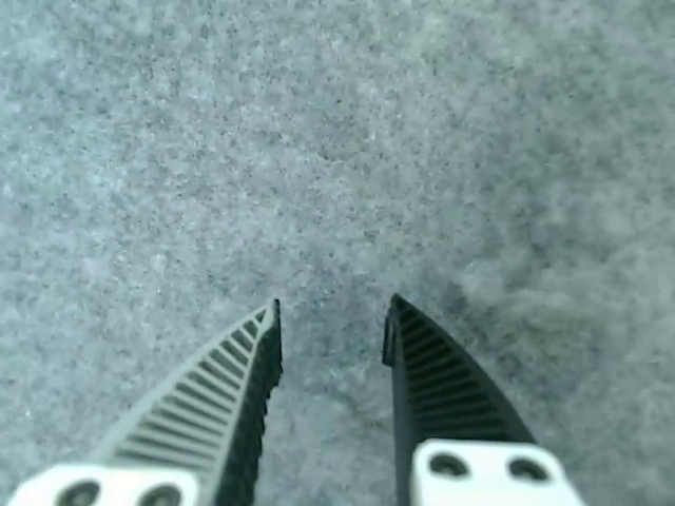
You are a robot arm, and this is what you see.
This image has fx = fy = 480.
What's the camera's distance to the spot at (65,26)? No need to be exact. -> 6 in.
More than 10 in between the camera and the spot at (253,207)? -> No.
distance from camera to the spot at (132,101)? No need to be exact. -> 6 in.
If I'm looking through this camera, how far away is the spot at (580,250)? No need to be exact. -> 6 in.
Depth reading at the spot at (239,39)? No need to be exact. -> 6 in.
